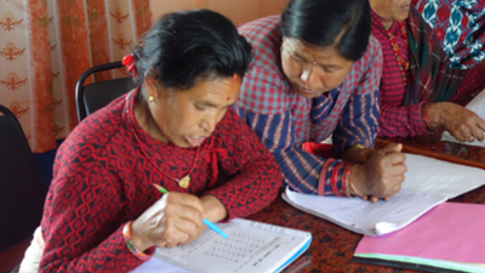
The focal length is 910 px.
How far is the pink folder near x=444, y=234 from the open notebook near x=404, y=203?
0.14 m

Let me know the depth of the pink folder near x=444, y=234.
1.65 m

